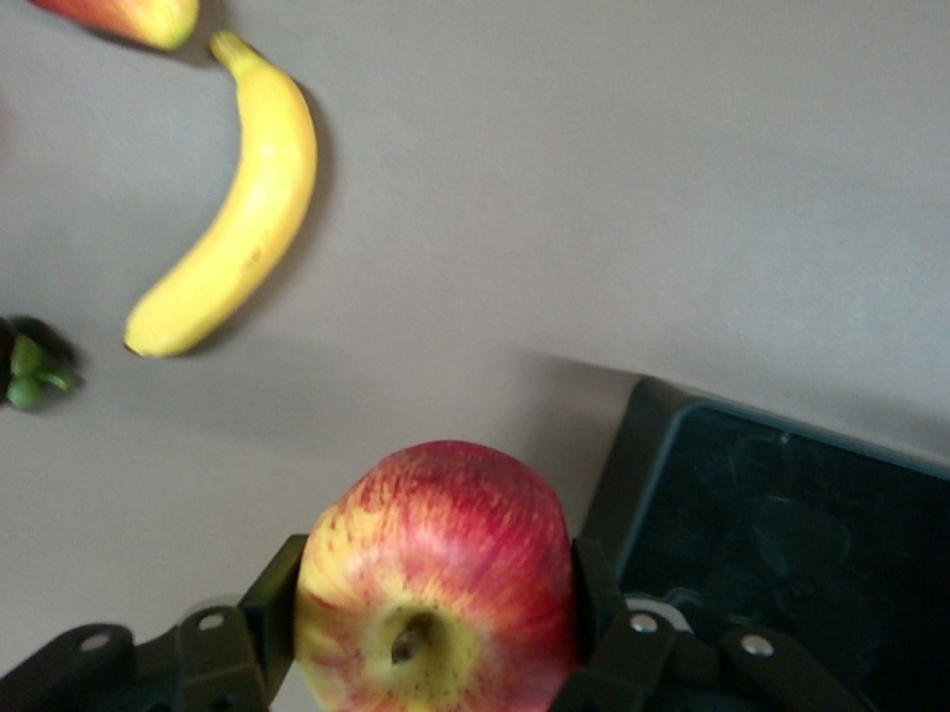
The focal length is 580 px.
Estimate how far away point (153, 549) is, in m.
0.387
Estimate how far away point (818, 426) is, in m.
0.359
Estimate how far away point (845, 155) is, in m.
0.329
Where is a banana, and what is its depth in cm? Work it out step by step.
Position in the image: (229, 239)
Endpoints: (193, 348), (276, 68)
Span in the image = √((276 − 193)² + (348 − 68)²) = 292 px
True span ≈ 16.6 cm
Distance from the camera = focal length × true span ÷ span in the image = 580 × 16.6 ÷ 292 = 33.0 cm
